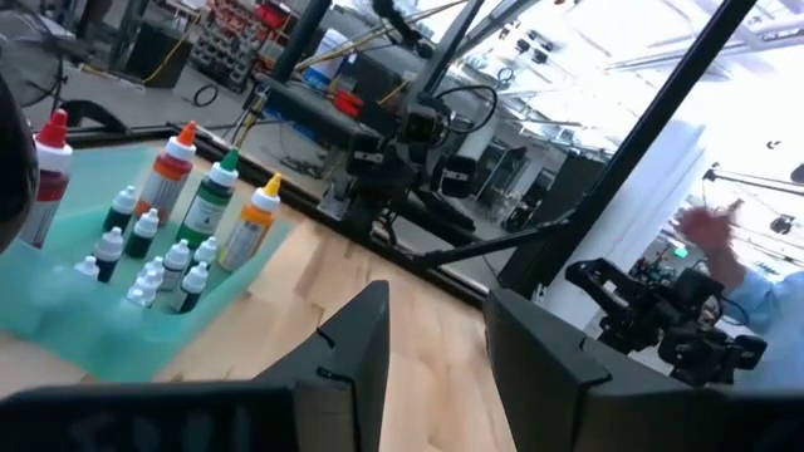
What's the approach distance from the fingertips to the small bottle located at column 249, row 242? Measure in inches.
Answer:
9.3 inches.
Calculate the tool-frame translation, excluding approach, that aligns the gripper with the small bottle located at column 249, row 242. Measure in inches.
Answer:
5.9 inches to the left; 3.1 inches down.
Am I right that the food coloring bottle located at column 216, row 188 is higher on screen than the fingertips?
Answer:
Yes.
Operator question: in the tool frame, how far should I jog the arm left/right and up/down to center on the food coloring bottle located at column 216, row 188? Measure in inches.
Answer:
6.6 inches to the left; 1.1 inches down.
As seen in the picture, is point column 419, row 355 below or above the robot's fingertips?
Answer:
Below.
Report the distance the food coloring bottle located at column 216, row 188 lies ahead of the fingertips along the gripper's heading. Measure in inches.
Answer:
9.2 inches.
